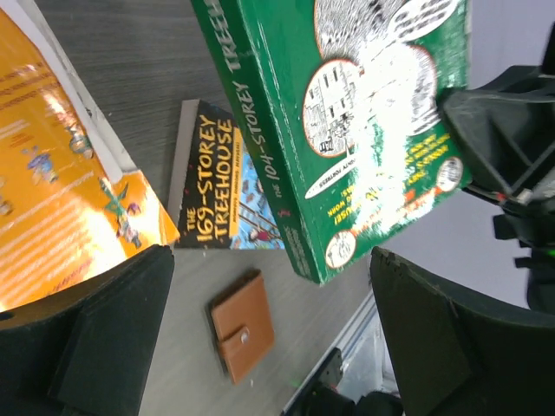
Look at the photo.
- the spot at column 120, row 363 distance to camera: 9.8cm
- the spot at column 277, row 135 distance to camera: 14.4cm
- the spot at column 289, row 304 depth value: 46.9cm
